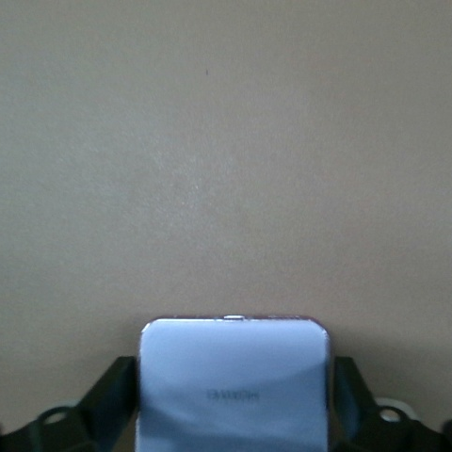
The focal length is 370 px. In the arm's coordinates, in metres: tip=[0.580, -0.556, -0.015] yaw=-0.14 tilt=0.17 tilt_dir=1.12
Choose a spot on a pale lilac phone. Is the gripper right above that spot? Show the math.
Pale lilac phone: at (234, 386)
Spot straight below the gripper: (235, 368)
Offset right in the image ≈ 0.000 m
Offset up in the image ≈ 0.006 m (measured parallel to the ground, though from here the point appears below the landing spot)
Image right, in the arm's axes = (cos(yaw), sin(yaw)) = (cos(-0.14), sin(-0.14)) = (0.990, -0.140)
Image up, in the arm's axes = (-sin(yaw), cos(yaw)) = (0.140, 0.990)
Move = offset right · image right + offset up · image up = 0.000 · (0.990, -0.140) + 0.006 · (0.140, 0.990) = (0.001, 0.006) m
New position = tip + move = (0.580, -0.556) + (0.001, 0.006) = (0.581, -0.550) m
Length of the move = √(0.001² + 0.006²) = 0.006 m
Lined up (within 0.02 m)? 0.006 < 0.02, so yes
